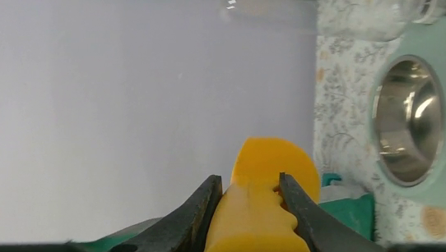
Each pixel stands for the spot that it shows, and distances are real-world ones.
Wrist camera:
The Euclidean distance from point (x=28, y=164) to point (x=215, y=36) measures 0.474 meters.
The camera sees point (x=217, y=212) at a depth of 0.107 meters.
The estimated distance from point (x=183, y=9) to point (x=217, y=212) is 0.726 meters.
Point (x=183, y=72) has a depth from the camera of 0.780 meters.
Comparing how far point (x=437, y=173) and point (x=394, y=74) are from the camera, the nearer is point (x=437, y=173).
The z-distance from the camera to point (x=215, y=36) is 0.782 meters.
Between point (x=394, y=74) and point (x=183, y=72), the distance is 0.513 meters.
